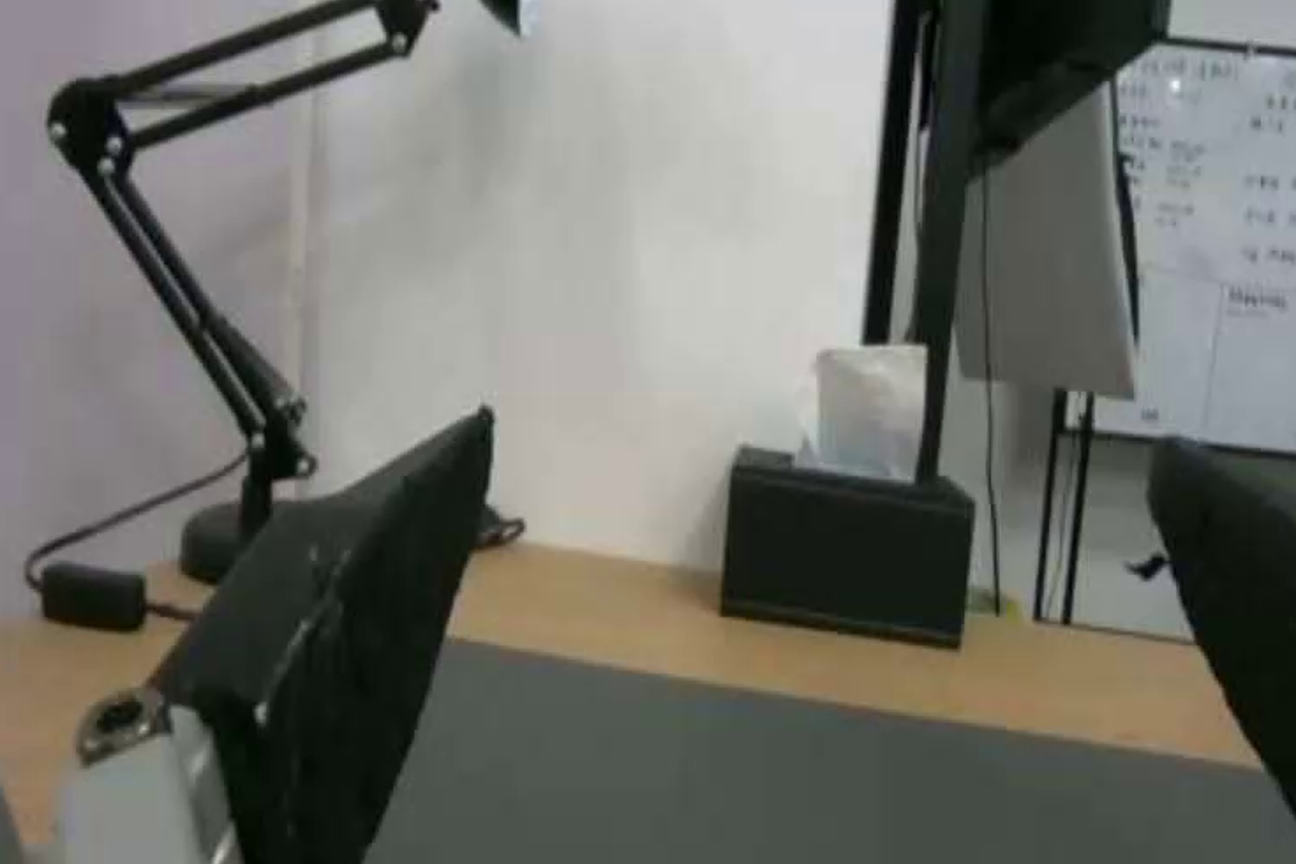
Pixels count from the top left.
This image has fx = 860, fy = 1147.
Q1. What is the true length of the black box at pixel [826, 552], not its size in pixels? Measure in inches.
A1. 7.8 in.

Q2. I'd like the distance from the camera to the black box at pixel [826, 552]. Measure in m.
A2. 0.697 m.

